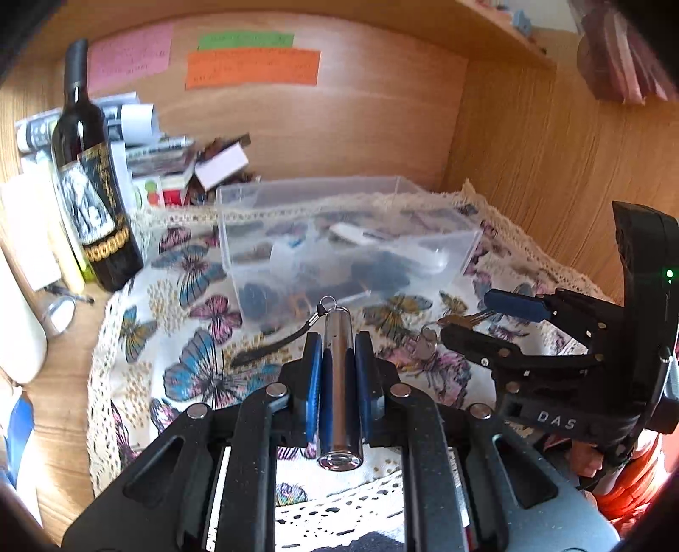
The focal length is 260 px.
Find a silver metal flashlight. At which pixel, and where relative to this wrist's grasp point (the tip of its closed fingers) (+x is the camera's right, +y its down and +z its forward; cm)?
[338, 374], offset (0.0, 0.5, -3.2)

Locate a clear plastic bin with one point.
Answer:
[340, 251]

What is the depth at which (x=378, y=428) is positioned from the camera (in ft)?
0.222

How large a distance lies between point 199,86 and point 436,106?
43.8cm

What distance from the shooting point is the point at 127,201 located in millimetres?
224

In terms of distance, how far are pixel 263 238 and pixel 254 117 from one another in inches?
8.02

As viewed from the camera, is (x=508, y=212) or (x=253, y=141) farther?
(x=508, y=212)

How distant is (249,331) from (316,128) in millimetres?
347

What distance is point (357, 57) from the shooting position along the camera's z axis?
32.2cm

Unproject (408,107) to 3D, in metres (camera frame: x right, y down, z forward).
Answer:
(0.130, -0.319, 0.412)

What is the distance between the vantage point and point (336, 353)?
0.111 metres

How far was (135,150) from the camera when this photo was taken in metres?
0.213

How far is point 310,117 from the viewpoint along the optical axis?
37.2cm

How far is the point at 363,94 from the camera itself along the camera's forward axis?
37.3cm

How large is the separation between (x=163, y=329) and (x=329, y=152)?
38.1 centimetres

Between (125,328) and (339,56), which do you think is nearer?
(125,328)

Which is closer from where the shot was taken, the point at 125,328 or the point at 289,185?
the point at 125,328

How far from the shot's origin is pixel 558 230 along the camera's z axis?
310mm

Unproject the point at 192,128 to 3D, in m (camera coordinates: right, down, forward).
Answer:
(-0.225, -0.225, 0.307)

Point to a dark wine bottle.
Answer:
[96, 187]
